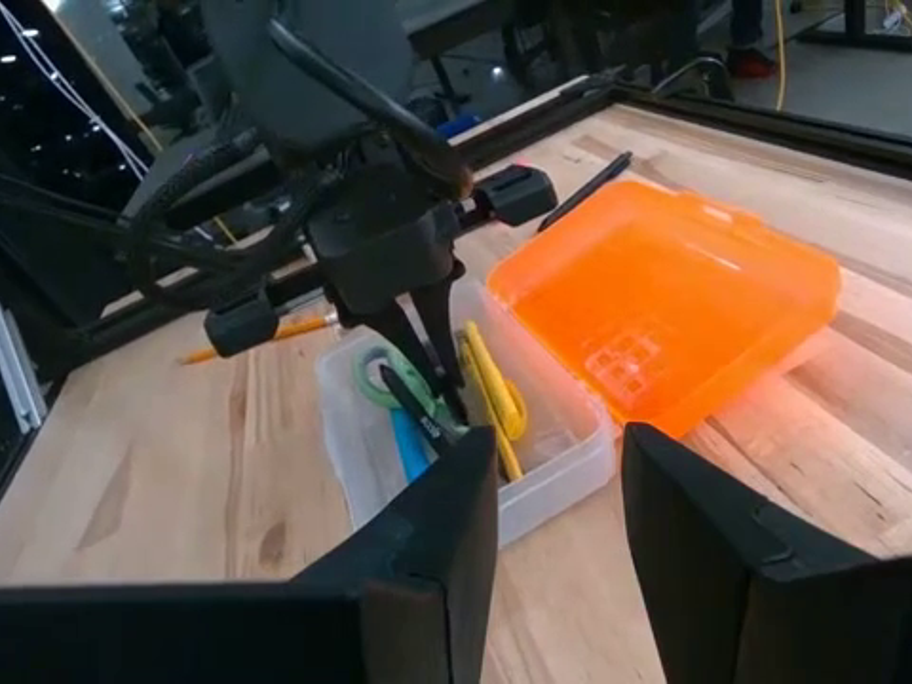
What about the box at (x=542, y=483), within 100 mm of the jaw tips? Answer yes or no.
no
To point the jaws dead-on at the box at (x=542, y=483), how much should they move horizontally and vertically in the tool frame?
right: 9 mm, down: 99 mm
